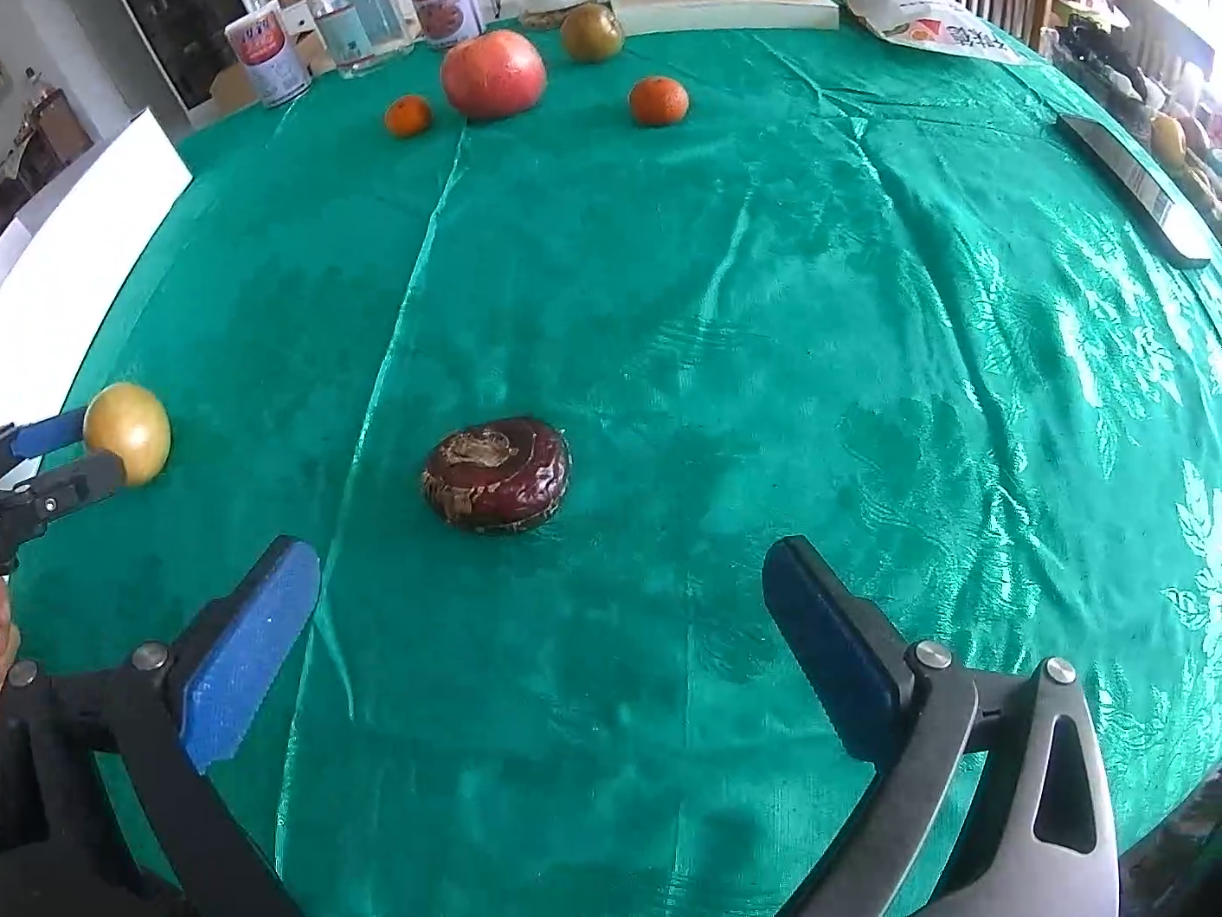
Pulled directly away from the camera, would the dark wrinkled fruit at (x=496, y=474) lead the way ahead of the greenish fruit at (x=593, y=31)?
No
With a dark bar growing down from the image's top, would the large red fruit at (x=493, y=73) stay uncovered longer than the dark wrinkled fruit at (x=496, y=474)?
No
By the rule that equal-sized things look smaller with distance, which of two equal-sized objects at these positions would seem largest, the large red fruit at (x=493, y=73) or the dark wrinkled fruit at (x=496, y=474)?
The dark wrinkled fruit
Using the usual image convention with the origin at the top-left corner, which has a smaller row index: the dark wrinkled fruit at (x=496, y=474) or the greenish fruit at (x=593, y=31)?
The greenish fruit
